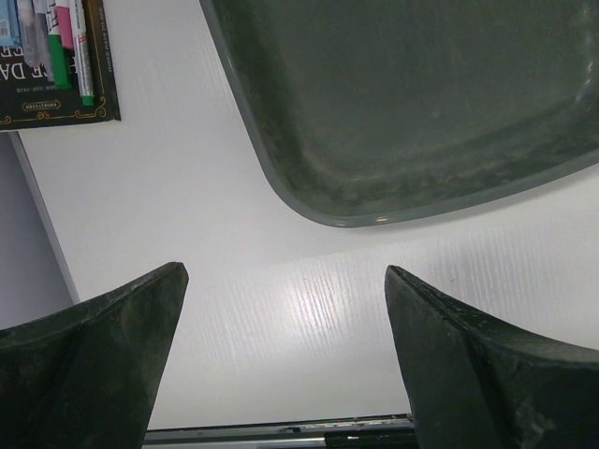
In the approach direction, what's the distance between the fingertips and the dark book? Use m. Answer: 0.214 m
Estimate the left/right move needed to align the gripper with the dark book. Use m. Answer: Left by 0.247 m
